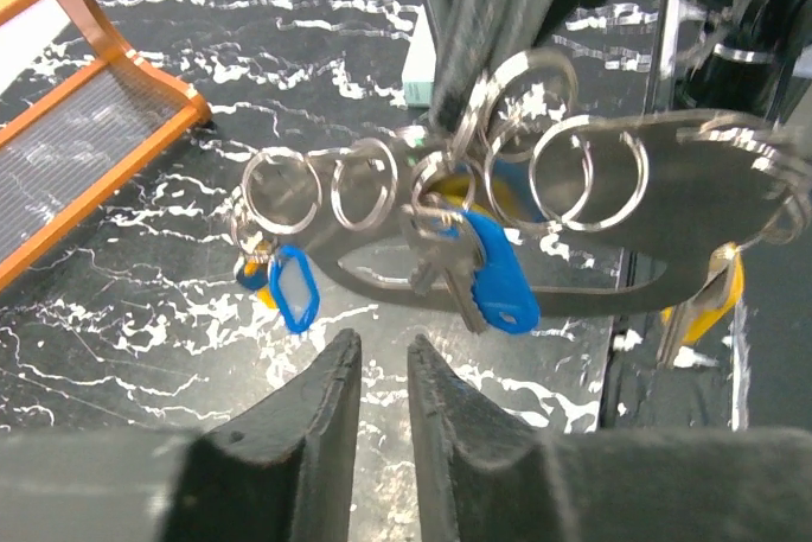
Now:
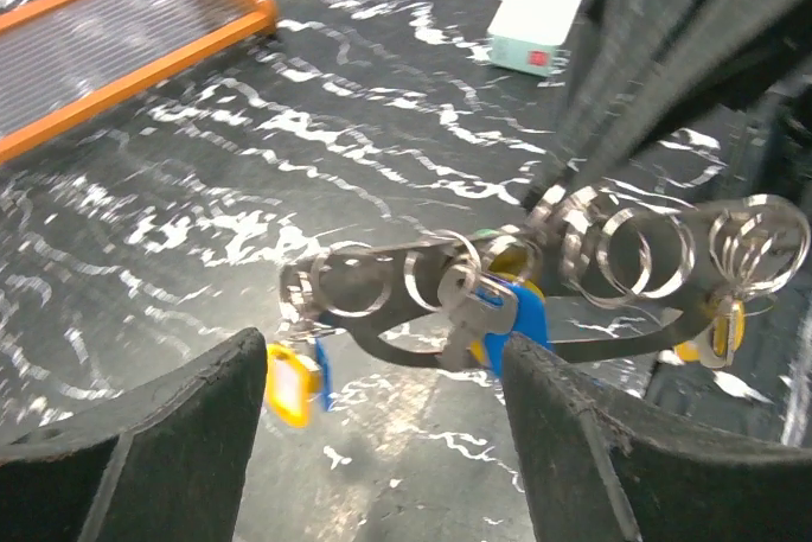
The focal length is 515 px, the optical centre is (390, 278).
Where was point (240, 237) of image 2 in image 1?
[216, 321]
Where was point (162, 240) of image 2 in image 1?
[147, 340]
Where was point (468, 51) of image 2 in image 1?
[388, 97]
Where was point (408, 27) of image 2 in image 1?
[330, 87]
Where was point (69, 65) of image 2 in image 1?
[29, 195]
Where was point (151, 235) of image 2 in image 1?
[134, 339]
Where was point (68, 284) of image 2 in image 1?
[67, 404]
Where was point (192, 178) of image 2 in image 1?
[160, 277]
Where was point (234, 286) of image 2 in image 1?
[219, 370]
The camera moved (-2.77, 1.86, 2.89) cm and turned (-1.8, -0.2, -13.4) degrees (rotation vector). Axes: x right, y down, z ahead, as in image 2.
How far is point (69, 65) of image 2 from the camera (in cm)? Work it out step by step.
In image 1: (29, 195)
Lens distortion: small
With the camera's turn undone = (29, 195) rotated by (1.8, 0.2, 13.4) degrees = (60, 97)
Disparity in y = 97 − 65 = 32 px
Pixels from centre = 97 − 278 = -181 px
Depth = (focal length × move down − pixels from centre × move ahead) ÷ disparity = (515 × 1.86 − (-181) × 2.89) ÷ 32 = (957.9 − (-523.09)) ÷ 32 = 1480.99 ÷ 32 = 46.3 cm
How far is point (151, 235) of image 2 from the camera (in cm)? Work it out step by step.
In image 1: (134, 339)
Lens distortion: small
With the camera's turn undone = (134, 339) rotated by (1.8, 0.2, 13.4) degrees = (131, 262)
Disparity in y = 262 − 235 = 27 px
Pixels from centre = 262 − 278 = -16 px
Depth = (focal length × move down − pixels from centre × move ahead) ÷ disparity = (515 × 1.86 − (-16) × 2.89) ÷ 27 = (957.9 − (-46.24)) ÷ 27 = 1004.14 ÷ 27 = 37.2 cm
